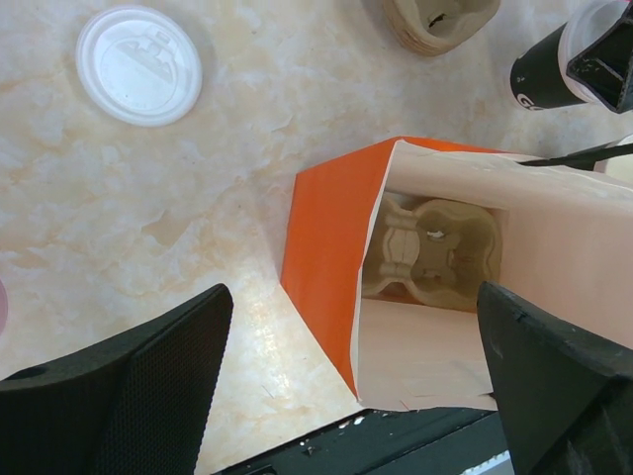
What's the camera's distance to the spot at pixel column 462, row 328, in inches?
Its depth is about 13.5 inches.
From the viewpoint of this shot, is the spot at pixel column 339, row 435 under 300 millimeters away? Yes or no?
no
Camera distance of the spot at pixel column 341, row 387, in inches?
The camera is 17.8 inches from the spot at pixel column 341, row 387.
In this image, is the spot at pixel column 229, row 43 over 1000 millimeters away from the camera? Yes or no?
no
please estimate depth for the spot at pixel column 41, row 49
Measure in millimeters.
Estimated at 378 millimeters.
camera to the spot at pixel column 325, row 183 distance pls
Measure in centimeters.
It's 29.7 centimeters away.
